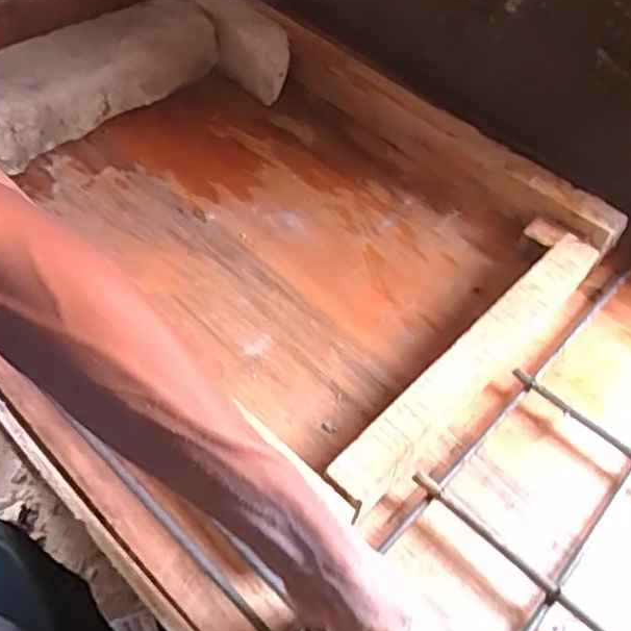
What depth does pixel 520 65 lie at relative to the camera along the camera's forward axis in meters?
0.715

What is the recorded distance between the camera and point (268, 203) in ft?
2.186

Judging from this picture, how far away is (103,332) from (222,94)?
574 mm

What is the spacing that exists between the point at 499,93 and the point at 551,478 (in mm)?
470

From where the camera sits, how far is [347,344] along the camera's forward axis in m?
0.568

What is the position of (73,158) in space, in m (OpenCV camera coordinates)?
(-0.262, -0.170, 0.688)

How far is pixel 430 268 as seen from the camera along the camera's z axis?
0.624 meters

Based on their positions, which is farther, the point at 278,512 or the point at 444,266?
the point at 444,266

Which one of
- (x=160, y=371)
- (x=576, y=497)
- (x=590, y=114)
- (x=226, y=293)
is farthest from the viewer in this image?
(x=590, y=114)

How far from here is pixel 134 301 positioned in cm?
31.6

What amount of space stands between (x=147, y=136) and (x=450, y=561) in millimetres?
544

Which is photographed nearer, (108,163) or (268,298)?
(268,298)

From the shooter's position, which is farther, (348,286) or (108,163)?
(108,163)

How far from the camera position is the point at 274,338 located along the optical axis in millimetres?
568

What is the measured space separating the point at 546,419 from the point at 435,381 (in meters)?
0.115

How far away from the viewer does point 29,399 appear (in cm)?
51.6

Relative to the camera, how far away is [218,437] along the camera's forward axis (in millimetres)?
323

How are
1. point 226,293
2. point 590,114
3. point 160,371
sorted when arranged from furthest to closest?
1. point 590,114
2. point 226,293
3. point 160,371

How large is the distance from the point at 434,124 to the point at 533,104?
13.0cm

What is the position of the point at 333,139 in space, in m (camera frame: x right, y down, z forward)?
(0.022, -0.212, 0.753)

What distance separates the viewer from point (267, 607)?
17.70 inches

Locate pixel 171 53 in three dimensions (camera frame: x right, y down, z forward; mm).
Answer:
(-164, -299, 713)

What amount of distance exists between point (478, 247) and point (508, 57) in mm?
248
